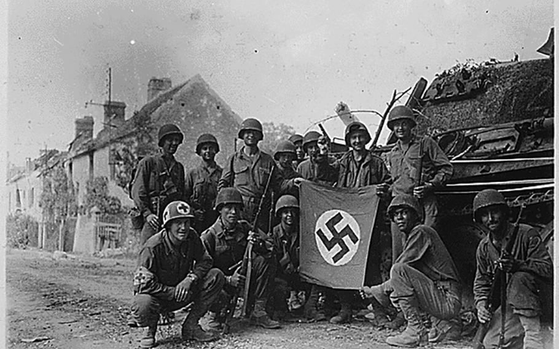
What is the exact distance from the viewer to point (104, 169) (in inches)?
226

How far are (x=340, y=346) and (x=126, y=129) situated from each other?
201cm

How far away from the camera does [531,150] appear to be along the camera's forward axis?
17.9 feet

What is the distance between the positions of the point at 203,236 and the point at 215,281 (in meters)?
0.30

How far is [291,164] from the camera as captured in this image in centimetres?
578

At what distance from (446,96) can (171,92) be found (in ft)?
6.07

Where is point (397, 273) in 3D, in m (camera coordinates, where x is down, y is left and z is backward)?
(0.62, -0.74, -5.34)

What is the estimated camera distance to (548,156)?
5.37 m

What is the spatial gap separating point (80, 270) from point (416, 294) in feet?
7.39

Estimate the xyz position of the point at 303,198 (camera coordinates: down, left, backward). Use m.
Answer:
(0.16, -0.16, -5.69)

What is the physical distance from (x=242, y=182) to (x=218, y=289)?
0.73 metres

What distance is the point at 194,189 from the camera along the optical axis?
5.66 m

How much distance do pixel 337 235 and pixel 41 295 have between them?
2032mm

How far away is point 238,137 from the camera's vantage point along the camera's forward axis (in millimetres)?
5723

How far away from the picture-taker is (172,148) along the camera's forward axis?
570 cm

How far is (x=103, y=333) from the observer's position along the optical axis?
560 centimetres

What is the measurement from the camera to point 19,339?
567 centimetres

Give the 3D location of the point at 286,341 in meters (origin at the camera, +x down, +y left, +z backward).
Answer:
(1.07, -0.05, -5.47)
